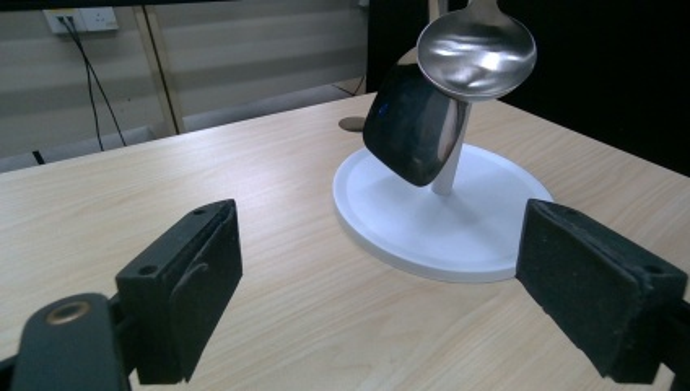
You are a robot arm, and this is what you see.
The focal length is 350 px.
What is the distance between the camera and the black spoon at (412, 129)? Roughly is fine.
=> 26 centimetres.
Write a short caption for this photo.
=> Open gripper facing kitchen utensils on a stand
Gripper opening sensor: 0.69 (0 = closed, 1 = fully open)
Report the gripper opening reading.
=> 0.69
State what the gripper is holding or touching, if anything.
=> The gripper is open and isn't holding anything.
Note to self: check how much farther pixel (318, 355) is from the camera than pixel (606, 241). Roughly is fine.
=> 15 centimetres.
Which one is less deep in the scene, pixel (186, 30) or pixel (435, 339)?
=> Pixel (435, 339).
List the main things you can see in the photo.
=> utensil stand, metal ladle, dark utensil, table, gripper jaws, cables, wall sockets
